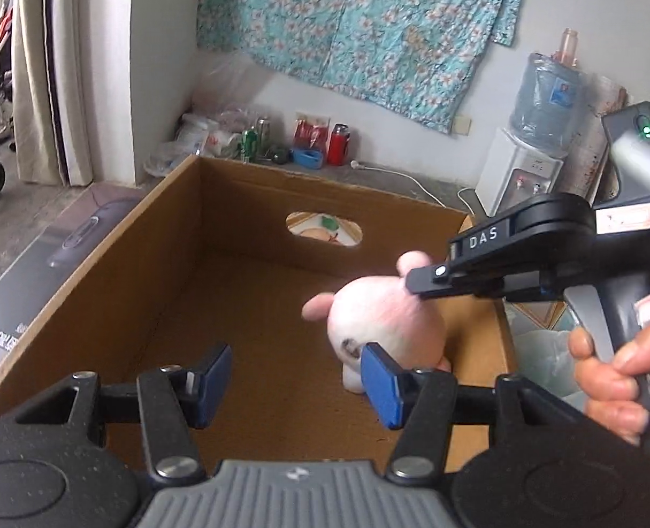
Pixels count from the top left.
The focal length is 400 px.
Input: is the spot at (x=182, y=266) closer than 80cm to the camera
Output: yes
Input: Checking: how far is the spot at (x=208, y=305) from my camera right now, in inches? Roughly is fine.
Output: The depth is 16in.
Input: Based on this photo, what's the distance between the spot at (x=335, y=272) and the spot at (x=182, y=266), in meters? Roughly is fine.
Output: Just about 0.17m.
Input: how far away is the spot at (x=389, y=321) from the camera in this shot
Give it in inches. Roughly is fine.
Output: 11in from the camera.
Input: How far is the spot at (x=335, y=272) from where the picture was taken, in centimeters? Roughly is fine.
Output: It's roughly 46cm from the lens.
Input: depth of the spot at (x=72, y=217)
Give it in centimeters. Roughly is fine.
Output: 52cm from the camera.
